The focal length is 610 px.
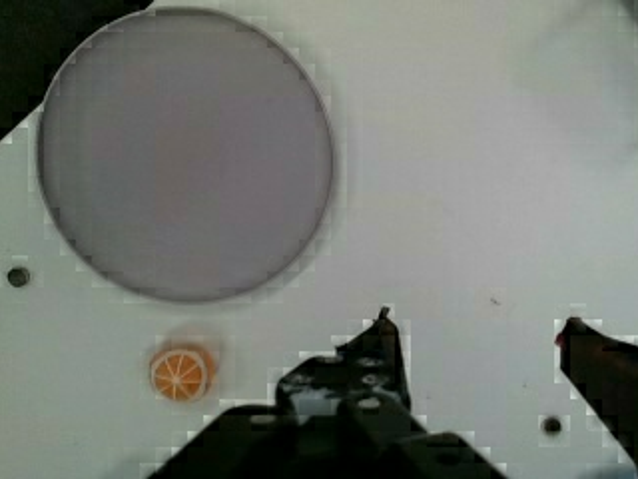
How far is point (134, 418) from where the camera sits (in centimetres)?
54.0

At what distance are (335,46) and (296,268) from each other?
192 mm

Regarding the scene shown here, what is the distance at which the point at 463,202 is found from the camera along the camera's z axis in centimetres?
51.6

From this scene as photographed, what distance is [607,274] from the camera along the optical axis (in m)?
0.504

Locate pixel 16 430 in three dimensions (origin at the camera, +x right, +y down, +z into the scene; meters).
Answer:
(-0.256, 0.162, 0.546)

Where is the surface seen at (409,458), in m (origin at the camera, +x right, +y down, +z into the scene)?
(0.012, 0.030, 0.083)

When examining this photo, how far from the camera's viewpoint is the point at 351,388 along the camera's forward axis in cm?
12.0

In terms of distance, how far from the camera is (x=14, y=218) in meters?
0.547

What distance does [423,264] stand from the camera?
1.699 feet

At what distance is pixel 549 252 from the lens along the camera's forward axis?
0.508 meters

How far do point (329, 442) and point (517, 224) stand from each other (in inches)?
17.34

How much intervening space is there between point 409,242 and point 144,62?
25.6 cm

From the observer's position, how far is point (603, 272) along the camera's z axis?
50.4 centimetres

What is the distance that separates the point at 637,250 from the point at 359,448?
1.585ft

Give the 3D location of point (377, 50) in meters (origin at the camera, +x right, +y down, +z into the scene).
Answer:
(0.050, -0.162, 0.524)

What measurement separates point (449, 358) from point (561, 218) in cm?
15.1

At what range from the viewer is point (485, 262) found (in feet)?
1.684

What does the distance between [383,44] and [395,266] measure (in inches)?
7.48
